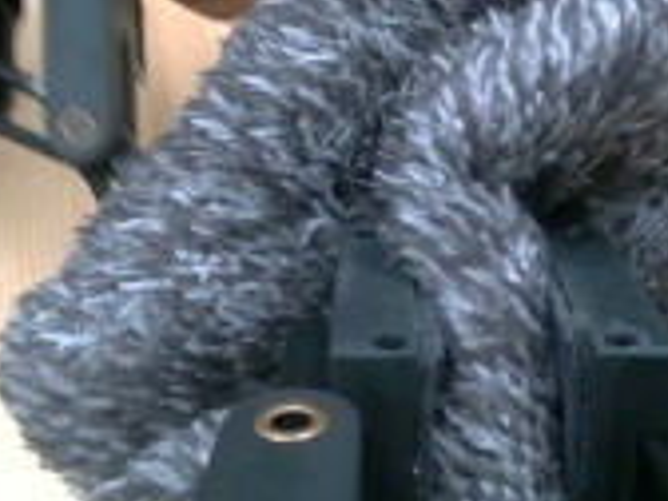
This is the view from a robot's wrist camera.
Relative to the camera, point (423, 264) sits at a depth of 0.083 m.
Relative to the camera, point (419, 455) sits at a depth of 0.078 m.
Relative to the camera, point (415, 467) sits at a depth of 0.076 m.
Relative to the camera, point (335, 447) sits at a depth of 0.067 m.
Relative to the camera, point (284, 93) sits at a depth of 0.085 m.
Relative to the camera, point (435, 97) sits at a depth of 0.083 m.
